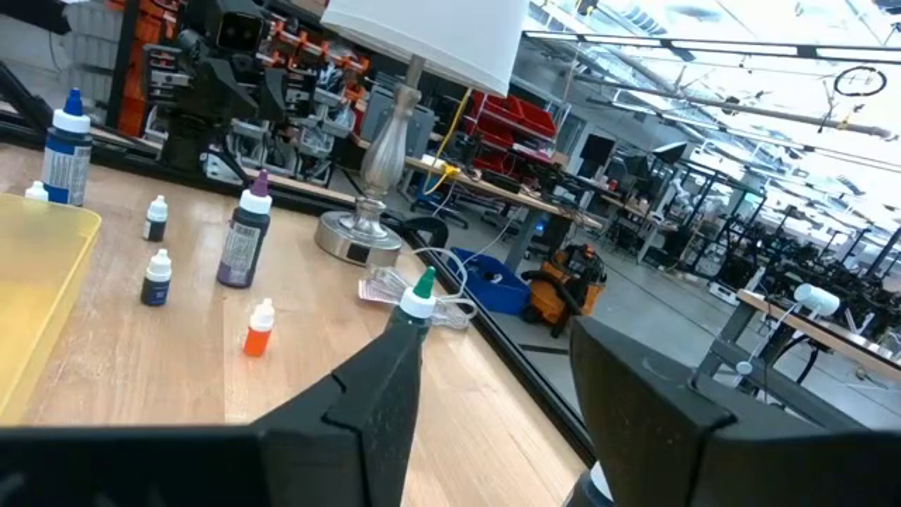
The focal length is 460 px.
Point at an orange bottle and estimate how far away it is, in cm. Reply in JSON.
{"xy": [263, 311], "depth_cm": 36.1}
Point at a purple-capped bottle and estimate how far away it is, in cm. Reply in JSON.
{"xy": [248, 226], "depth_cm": 43.0}
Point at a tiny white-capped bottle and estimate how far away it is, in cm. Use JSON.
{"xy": [158, 210], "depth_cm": 46.1}
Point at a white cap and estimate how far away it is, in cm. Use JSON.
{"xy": [161, 262], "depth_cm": 36.7}
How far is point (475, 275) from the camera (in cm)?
285.4
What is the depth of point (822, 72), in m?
4.059
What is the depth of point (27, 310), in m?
0.316
